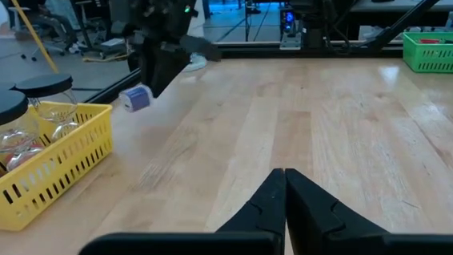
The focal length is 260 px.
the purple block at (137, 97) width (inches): 2
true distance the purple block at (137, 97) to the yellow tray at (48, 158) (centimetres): 15
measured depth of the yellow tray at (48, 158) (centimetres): 24
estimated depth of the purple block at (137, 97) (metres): 0.37
